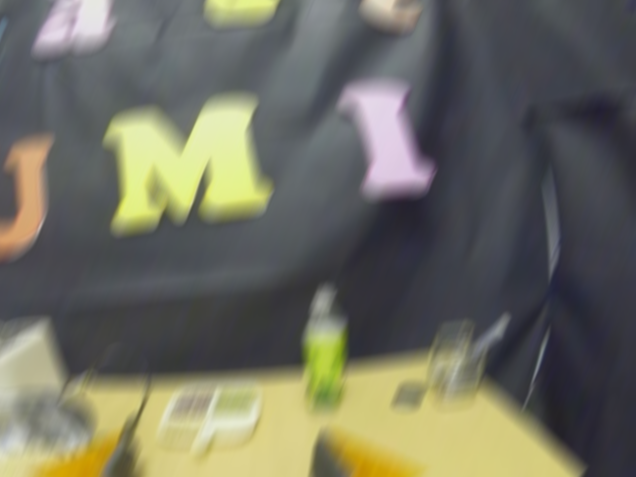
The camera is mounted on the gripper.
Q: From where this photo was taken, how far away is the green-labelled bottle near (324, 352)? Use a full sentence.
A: The camera is separated from the green-labelled bottle near (324, 352) by 53.0cm.
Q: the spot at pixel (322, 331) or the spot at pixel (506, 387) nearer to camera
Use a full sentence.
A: In the depth comparison of the spot at pixel (322, 331) and the spot at pixel (506, 387), the closer one is the spot at pixel (322, 331).
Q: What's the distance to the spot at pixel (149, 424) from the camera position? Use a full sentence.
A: Judging by eye, the spot at pixel (149, 424) is 48.1cm from the camera.
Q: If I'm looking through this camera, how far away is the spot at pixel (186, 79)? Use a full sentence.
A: In this image, the depth of the spot at pixel (186, 79) is roughly 80.1cm.
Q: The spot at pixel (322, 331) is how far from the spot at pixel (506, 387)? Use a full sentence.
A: As the crow flies, the spot at pixel (506, 387) to the spot at pixel (322, 331) is 75.4cm.
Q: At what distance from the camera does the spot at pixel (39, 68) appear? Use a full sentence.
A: The image puts the spot at pixel (39, 68) at a depth of 67.8cm.
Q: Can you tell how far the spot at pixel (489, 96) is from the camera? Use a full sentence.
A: The camera's distance to the spot at pixel (489, 96) comes out to 90.6cm.
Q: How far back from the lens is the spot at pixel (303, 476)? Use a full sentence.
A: The z-distance from the camera to the spot at pixel (303, 476) is 37.1cm.
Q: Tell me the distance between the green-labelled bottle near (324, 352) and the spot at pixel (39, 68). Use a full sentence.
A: The straight-line distance between the green-labelled bottle near (324, 352) and the spot at pixel (39, 68) is 102.1cm.
